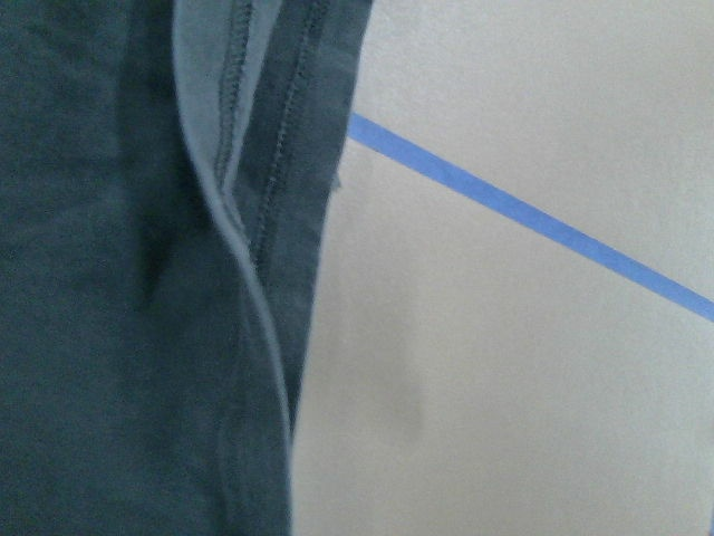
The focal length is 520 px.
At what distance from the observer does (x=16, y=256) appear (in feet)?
0.456

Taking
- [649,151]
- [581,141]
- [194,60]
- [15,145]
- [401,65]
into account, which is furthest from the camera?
[649,151]

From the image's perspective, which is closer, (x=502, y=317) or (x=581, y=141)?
(x=502, y=317)

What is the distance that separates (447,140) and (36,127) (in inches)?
5.66

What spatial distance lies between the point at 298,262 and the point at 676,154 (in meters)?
0.225

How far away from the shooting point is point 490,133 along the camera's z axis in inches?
8.69

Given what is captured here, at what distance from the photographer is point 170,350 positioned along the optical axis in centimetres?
15.2

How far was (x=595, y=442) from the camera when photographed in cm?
23.5

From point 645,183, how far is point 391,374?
6.83 inches

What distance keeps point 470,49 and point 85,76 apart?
0.150 m

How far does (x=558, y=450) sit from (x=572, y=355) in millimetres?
42

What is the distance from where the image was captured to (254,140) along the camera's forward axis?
169mm

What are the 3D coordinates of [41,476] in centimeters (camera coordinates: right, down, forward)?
(-8.5, 5.6, 13.7)

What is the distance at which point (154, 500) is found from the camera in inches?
5.80

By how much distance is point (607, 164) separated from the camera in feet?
0.828

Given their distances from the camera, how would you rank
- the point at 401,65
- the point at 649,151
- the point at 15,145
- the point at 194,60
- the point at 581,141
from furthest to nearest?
the point at 649,151, the point at 581,141, the point at 401,65, the point at 194,60, the point at 15,145

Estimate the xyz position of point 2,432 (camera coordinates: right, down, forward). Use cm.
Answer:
(-9.3, 4.3, 13.4)

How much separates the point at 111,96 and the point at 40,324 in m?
0.068

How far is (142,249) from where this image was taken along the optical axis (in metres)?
0.152

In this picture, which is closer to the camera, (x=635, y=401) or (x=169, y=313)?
(x=169, y=313)

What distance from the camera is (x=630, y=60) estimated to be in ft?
0.874

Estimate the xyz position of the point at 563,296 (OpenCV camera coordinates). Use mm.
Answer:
(93, 14, 233)

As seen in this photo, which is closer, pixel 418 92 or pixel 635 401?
pixel 418 92
